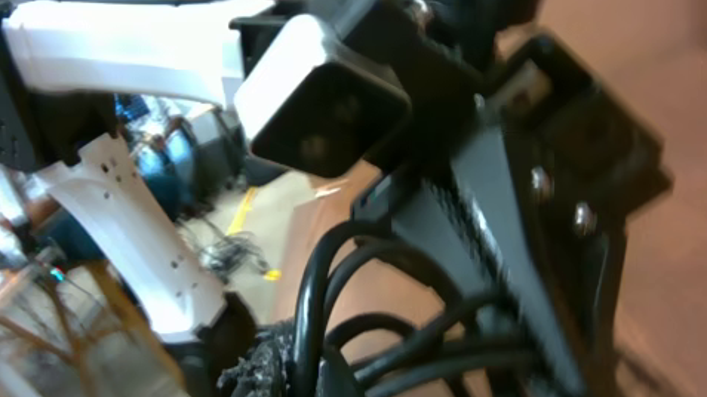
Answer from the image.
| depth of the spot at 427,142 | 17 centimeters |
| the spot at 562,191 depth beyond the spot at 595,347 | 3 centimeters |
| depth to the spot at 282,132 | 14 centimeters |
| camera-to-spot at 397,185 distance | 18 centimeters |
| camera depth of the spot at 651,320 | 47 centimeters |
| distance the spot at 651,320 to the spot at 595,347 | 41 centimeters |
